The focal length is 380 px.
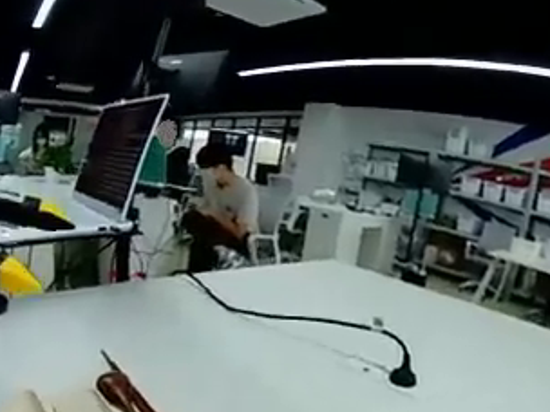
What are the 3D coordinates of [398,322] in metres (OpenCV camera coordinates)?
(0.242, 0.229, 0.696)

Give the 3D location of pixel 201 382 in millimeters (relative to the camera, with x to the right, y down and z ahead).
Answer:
(-94, 198, 406)

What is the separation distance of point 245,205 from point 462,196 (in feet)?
11.449

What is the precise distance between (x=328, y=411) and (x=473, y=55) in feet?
12.967

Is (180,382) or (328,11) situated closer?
(180,382)

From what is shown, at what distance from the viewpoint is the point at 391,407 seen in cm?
38.2

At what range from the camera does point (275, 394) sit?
1.295 feet

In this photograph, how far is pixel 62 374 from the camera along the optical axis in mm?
365

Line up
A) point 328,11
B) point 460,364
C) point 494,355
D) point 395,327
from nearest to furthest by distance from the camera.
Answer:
point 460,364 < point 494,355 < point 395,327 < point 328,11

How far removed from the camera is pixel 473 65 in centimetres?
339.5

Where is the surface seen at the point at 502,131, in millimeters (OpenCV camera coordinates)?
(2993, -1173, 4489)

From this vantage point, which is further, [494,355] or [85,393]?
[494,355]

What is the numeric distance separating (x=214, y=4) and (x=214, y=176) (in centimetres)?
178.5

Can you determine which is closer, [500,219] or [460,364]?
[460,364]

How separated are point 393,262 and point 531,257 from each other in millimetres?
2025

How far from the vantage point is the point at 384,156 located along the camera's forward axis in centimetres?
552.7

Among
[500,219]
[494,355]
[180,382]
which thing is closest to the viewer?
[180,382]

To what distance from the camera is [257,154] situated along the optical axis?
6666mm

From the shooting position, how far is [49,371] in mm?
366

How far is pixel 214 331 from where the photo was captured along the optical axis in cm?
55.2

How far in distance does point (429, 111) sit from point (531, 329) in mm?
5057

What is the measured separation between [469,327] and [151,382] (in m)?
0.652

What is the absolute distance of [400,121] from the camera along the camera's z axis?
547.8cm
